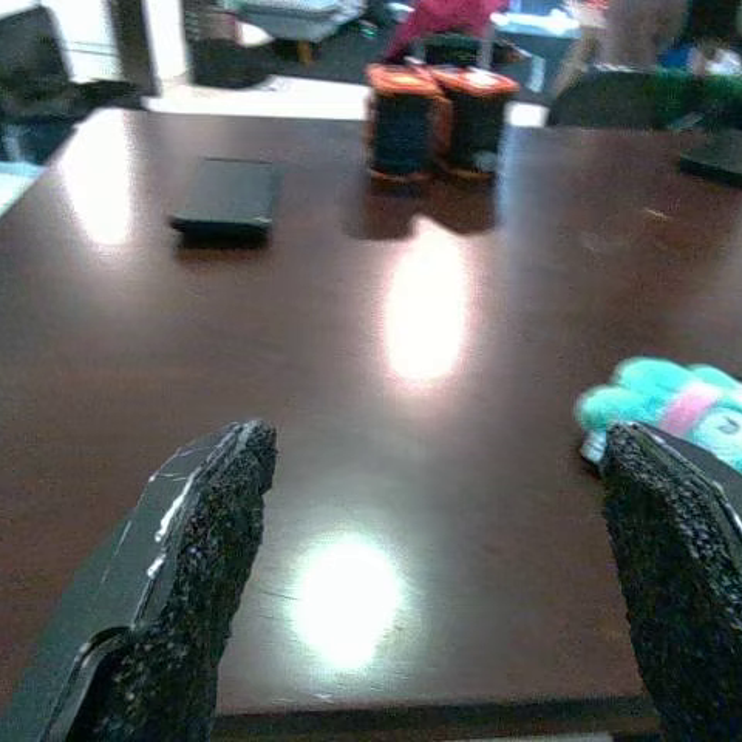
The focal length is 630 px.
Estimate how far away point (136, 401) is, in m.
0.308
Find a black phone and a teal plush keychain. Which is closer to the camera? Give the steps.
Black phone: pixel (229, 204), depth ≈ 47.4 cm
Teal plush keychain: pixel (696, 402), depth ≈ 26.1 cm
Depths: 26.1 < 47.4
Closer: teal plush keychain
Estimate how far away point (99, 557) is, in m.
0.073
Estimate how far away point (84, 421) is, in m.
0.295
